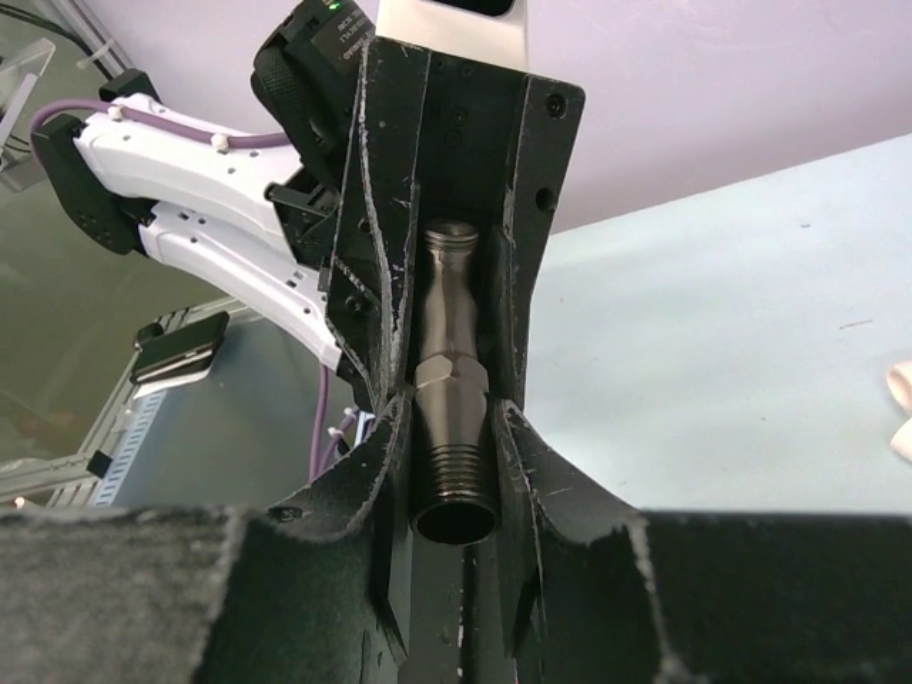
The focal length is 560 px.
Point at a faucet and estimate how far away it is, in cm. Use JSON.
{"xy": [453, 413], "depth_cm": 13.1}
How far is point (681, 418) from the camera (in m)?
0.47
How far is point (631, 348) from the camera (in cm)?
54.1
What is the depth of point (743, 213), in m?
0.60
